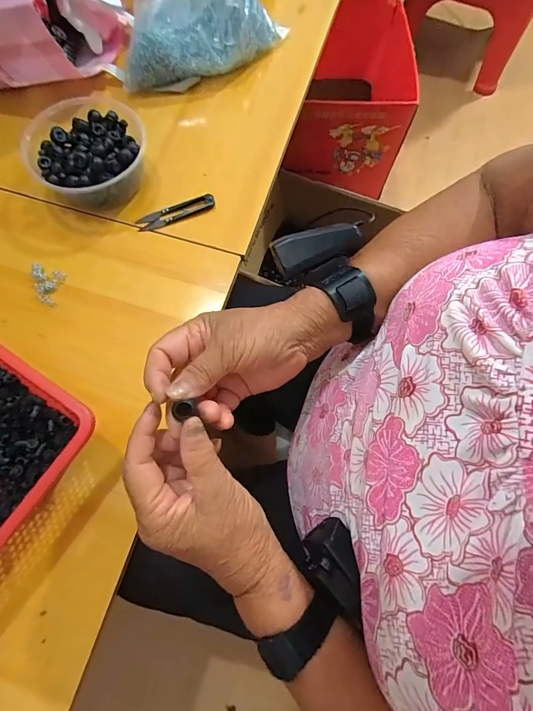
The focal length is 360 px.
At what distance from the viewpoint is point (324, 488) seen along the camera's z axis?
292 millimetres

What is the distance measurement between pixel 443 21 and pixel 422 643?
194.6cm

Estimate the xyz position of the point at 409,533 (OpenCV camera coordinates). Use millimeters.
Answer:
(77, 96, 191)

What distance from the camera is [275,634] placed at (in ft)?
0.729

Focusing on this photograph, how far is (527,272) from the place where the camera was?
0.188 metres

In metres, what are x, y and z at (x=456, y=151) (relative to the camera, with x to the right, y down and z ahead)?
(0.667, -0.715, 1.249)

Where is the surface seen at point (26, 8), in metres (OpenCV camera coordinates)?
(-0.265, -0.382, 0.392)

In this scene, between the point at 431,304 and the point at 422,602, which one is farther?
the point at 431,304

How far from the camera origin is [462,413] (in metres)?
0.191

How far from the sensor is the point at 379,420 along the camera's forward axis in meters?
0.234

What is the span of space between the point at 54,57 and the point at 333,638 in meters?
0.673

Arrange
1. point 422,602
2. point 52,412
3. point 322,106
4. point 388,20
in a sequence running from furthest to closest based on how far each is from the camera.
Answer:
point 388,20, point 322,106, point 52,412, point 422,602

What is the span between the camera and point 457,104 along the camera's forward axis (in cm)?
132.9

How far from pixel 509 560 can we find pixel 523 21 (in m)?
1.644

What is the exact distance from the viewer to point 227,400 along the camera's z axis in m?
0.293

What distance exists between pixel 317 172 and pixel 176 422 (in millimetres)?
839

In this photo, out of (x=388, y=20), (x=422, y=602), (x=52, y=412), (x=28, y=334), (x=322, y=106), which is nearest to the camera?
(x=422, y=602)

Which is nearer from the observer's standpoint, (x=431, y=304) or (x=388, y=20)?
(x=431, y=304)

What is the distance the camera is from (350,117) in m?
0.759

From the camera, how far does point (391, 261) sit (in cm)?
28.6

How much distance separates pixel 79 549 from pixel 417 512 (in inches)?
12.34

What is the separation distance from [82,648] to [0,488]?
16.3 cm

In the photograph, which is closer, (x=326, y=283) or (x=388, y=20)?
(x=326, y=283)
